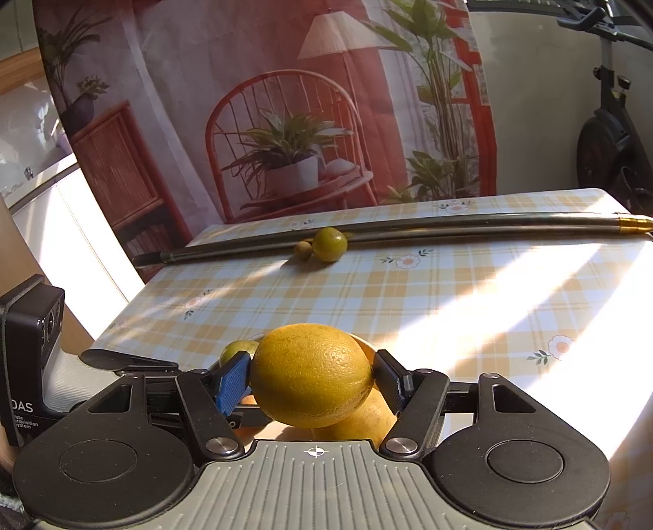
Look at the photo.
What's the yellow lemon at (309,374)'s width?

5.2 centimetres

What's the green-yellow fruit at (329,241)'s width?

4.6 centimetres

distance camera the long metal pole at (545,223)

31.1 centimetres

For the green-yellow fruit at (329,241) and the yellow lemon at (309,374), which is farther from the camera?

the green-yellow fruit

